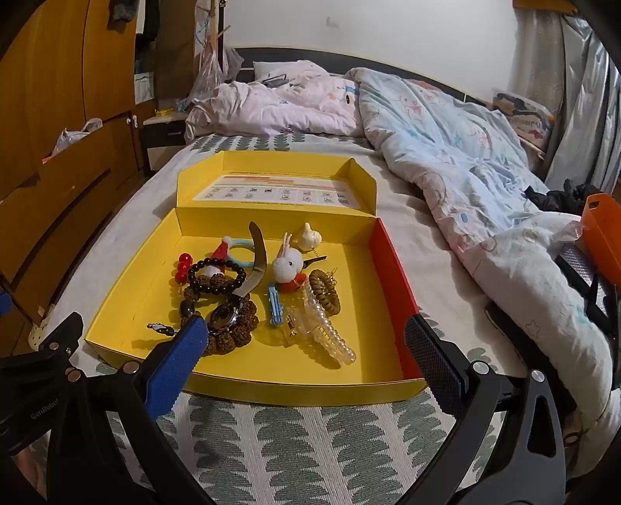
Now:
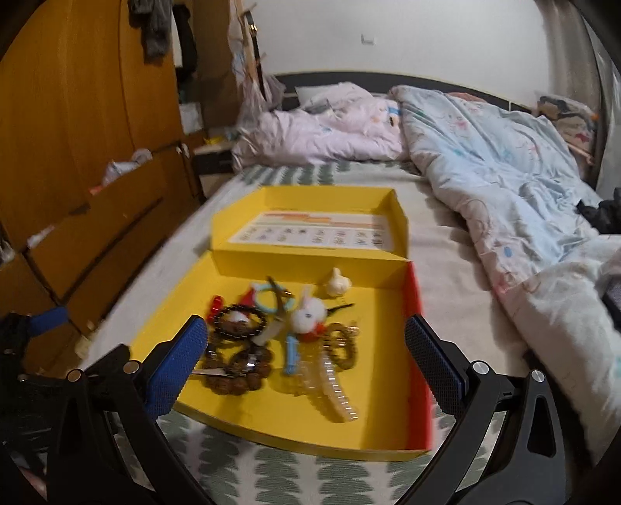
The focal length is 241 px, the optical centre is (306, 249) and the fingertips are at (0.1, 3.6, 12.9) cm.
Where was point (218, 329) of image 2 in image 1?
[193, 284]
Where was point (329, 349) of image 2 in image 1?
[316, 295]
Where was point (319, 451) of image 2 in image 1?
[323, 399]
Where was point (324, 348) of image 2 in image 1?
[311, 293]
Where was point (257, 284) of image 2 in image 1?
[229, 239]
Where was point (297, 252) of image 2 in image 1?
[268, 207]
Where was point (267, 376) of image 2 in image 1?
[253, 329]
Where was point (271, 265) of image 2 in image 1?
[241, 220]
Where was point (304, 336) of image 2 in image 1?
[285, 286]
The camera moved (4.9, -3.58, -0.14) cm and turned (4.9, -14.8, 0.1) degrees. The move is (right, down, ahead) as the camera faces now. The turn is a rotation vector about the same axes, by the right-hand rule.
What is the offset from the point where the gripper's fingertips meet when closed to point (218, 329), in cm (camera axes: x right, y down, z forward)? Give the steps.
In image 1: (193, 284)
Lens distortion: small
Corrected for the turn = (193, 284) rotated by (-4.9, 14.8, -0.1) degrees = (261, 302)
Disparity in x = 261 − 218 = 43 px
Pixels from centre = 261 − 306 = -45 px
Depth = (focal length × move right − pixels from centre × move ahead) ÷ disparity = (241 × 4.9 − (-45) × (-0.14)) ÷ 43 = (1180.9 − 6.3) ÷ 43 = 1174.6 ÷ 43 = 27.3 cm
Right of the camera ≈ -10.8 cm
Down from the camera ≈ 9.9 cm
Offset = (right, down, depth) − fingertips = (-10.8, 9.9, 27.3) − (0.1, 3.6, 12.9) = (-10.9, 6.3, 14.4) cm
Would the fingertips close on that exact spot? no
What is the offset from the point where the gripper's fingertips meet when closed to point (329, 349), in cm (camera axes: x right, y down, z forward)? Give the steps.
In image 1: (316, 295)
Lens distortion: small
Corrected for the turn = (316, 295) rotated by (-4.9, 14.8, -0.1) degrees = (382, 319)
Disparity in x = 382 − 329 = 53 px
Pixels from centre = 382 − 306 = 76 px
Depth = (focal length × move right − pixels from centre × move ahead) ÷ disparity = (241 × 4.9 − 76 × (-0.14)) ÷ 53 = (1180.9 − (-10.64)) ÷ 53 = 1191.54 ÷ 53 = 22.5 cm
Right of the camera ≈ 2.3 cm
Down from the camera ≈ 10.0 cm
Offset = (right, down, depth) − fingertips = (2.3, 10.0, 22.5) − (0.1, 3.6, 12.9) = (2.2, 6.4, 9.6) cm
Would the fingertips close on that exact spot? no
